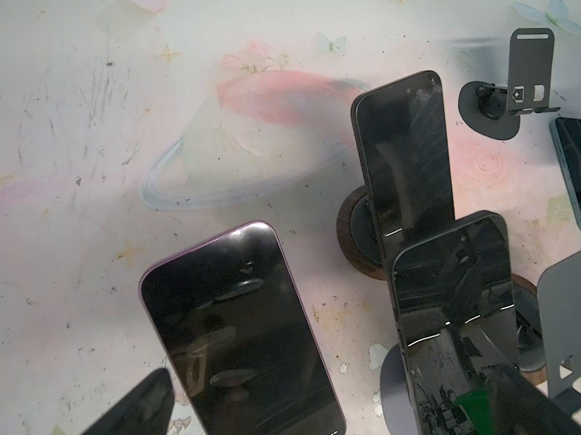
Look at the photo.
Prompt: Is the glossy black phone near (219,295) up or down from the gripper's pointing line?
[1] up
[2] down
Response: [2]

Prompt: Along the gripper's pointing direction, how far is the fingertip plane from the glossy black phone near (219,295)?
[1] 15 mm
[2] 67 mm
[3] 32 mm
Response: [2]

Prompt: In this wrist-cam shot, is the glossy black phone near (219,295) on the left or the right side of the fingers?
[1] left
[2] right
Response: [1]

